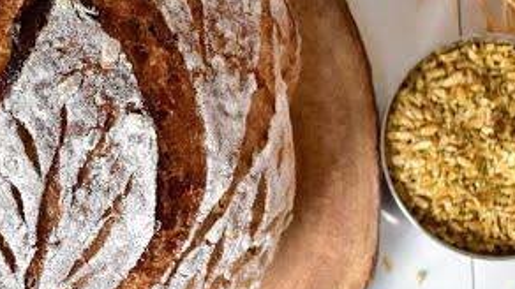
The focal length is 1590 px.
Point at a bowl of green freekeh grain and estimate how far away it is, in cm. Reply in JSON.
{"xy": [477, 147], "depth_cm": 63.7}
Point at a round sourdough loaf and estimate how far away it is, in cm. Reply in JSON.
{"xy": [18, 138], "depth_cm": 54.7}
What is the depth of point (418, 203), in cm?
64.0
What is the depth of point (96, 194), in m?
0.552
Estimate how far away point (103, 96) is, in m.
0.549
